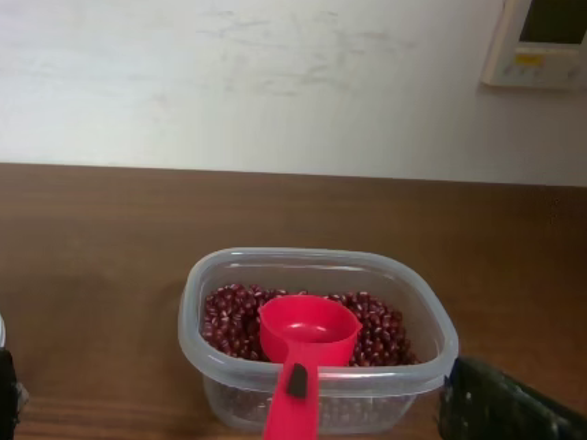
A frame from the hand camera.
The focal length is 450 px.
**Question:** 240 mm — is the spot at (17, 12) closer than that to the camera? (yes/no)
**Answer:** no

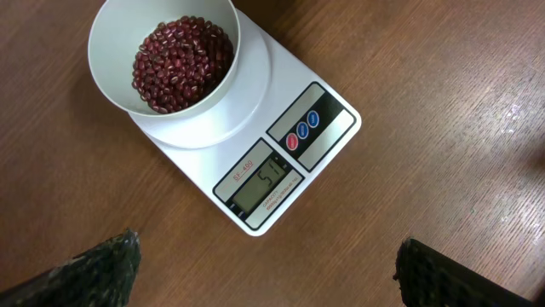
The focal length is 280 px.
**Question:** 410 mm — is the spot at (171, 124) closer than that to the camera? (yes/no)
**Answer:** yes

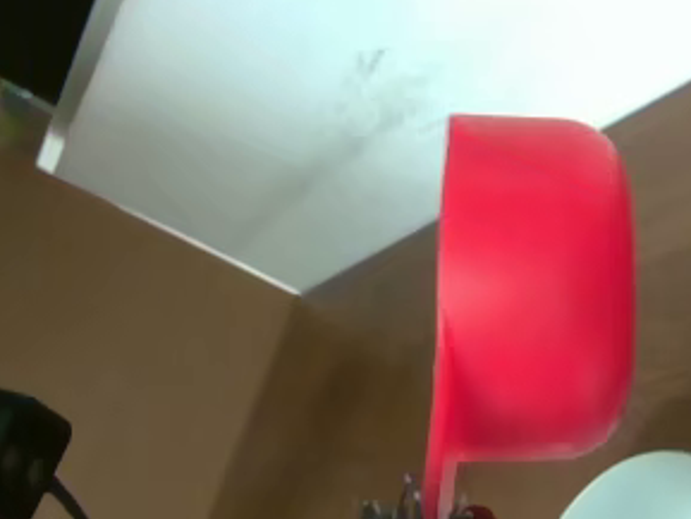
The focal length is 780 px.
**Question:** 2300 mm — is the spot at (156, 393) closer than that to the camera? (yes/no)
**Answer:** yes

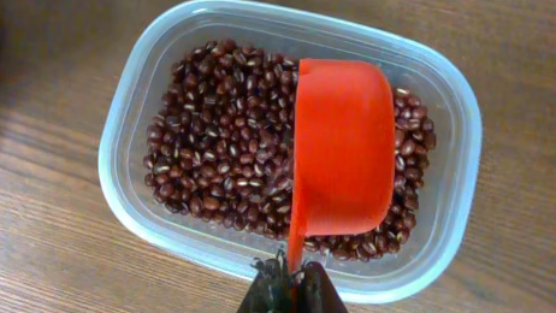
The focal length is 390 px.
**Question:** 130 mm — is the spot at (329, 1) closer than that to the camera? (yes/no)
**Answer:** no

